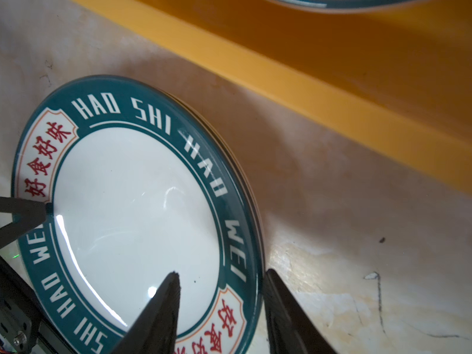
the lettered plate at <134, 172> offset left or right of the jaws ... 5.7 cm left
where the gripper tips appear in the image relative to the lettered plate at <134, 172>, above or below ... below
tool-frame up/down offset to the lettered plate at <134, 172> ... 2.4 cm up
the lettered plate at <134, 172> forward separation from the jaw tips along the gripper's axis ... 5.9 cm
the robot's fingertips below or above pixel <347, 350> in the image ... above
